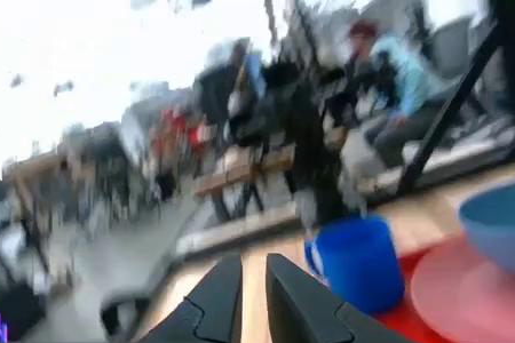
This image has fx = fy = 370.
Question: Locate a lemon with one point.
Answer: not in the image

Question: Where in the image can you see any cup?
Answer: 358,262

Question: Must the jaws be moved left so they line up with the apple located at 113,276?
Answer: not in the image

